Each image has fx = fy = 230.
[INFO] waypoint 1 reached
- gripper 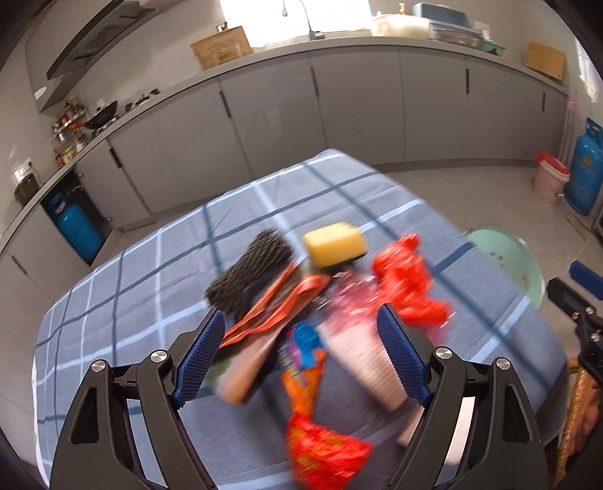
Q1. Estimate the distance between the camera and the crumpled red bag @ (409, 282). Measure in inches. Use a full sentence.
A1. Along the camera's viewing axis, the crumpled red bag @ (409, 282) is 6.4 in out.

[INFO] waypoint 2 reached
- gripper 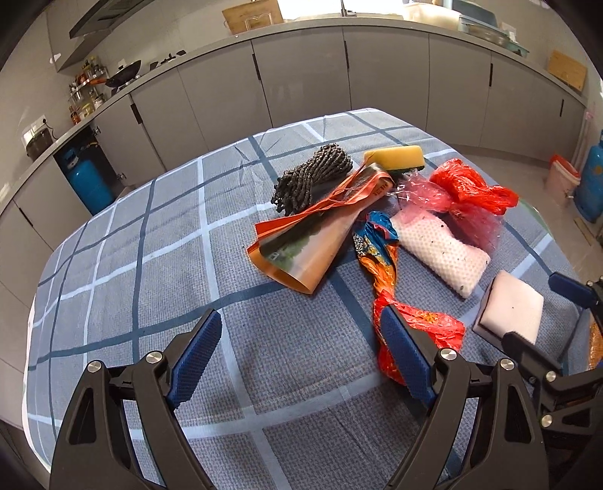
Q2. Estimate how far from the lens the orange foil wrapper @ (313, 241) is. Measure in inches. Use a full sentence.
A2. Along the camera's viewing axis, the orange foil wrapper @ (313, 241) is 7.1 in out.

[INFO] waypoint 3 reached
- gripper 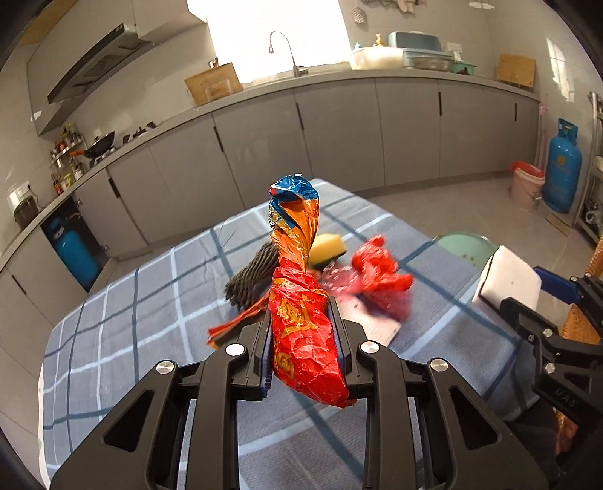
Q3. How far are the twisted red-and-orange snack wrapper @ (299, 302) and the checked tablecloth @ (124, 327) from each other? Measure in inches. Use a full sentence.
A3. Going straight from the twisted red-and-orange snack wrapper @ (299, 302) to the checked tablecloth @ (124, 327) covers 16.1 in.

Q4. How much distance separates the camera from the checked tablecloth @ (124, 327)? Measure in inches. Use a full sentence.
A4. The distance from the camera to the checked tablecloth @ (124, 327) is 12.5 in.

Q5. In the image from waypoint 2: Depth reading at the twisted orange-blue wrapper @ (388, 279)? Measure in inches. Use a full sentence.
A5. The distance from the camera to the twisted orange-blue wrapper @ (388, 279) is 6.4 in.

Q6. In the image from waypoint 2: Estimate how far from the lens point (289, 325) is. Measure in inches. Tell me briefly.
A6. In camera coordinates, point (289, 325) has a depth of 6.8 in.

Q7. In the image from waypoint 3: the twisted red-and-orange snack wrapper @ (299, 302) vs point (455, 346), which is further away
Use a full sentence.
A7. Of the twisted red-and-orange snack wrapper @ (299, 302) and point (455, 346), the more remote from the camera is point (455, 346).

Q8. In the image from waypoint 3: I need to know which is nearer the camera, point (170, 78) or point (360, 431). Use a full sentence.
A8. The nearer to the camera, of point (170, 78) and point (360, 431), is point (360, 431).

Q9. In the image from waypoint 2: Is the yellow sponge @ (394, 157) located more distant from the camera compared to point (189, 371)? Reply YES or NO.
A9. YES

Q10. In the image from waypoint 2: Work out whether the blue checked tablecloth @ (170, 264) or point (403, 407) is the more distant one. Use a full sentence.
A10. Of the blue checked tablecloth @ (170, 264) and point (403, 407), the one with the larger depth is the blue checked tablecloth @ (170, 264).

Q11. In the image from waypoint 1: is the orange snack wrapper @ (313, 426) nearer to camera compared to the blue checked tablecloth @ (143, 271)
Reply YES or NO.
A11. YES

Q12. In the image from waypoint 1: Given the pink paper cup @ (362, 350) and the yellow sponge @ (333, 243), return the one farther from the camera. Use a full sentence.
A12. For the pink paper cup @ (362, 350) versus the yellow sponge @ (333, 243), the deeper object is the yellow sponge.

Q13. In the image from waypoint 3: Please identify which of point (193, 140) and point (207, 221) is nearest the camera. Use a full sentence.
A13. From the camera's viewpoint, the closer of point (193, 140) and point (207, 221) is point (193, 140).

